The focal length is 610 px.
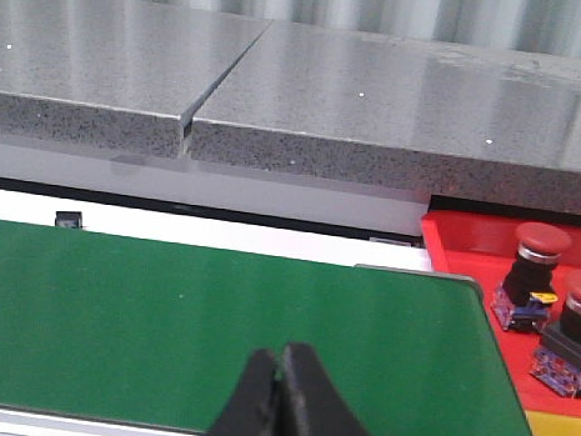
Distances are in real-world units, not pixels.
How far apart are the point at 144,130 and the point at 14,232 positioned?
0.18 metres

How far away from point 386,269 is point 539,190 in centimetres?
20.8

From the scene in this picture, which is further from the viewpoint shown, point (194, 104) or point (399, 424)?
point (194, 104)

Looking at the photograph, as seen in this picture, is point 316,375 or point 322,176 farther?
point 322,176

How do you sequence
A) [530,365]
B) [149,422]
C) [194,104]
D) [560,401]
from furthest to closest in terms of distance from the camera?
[194,104] → [530,365] → [560,401] → [149,422]

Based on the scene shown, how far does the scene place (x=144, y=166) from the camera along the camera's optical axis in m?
0.56

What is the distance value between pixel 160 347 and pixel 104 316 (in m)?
0.04

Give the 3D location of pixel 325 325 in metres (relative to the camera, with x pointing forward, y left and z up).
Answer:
(0.324, -0.018, -0.057)

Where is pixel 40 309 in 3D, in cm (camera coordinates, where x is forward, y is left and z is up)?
(30.8, 12.6, -4.6)

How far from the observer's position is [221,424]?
8.4cm

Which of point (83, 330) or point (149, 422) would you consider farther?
point (83, 330)

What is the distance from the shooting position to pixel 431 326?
33.4 cm

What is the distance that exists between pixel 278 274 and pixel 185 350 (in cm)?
8.7

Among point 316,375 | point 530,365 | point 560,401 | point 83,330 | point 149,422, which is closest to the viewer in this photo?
point 316,375

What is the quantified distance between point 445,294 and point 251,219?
252 mm

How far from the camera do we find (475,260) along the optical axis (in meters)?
0.55

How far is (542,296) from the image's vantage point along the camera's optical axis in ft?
1.42

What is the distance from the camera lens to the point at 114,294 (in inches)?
12.84

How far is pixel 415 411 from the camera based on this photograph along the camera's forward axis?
273 mm

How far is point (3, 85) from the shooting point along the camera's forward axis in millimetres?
545

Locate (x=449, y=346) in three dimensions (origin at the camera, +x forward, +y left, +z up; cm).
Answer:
(32.0, -8.2, -6.7)

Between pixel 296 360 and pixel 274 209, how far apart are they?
46.6 cm

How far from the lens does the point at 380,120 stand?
573 millimetres
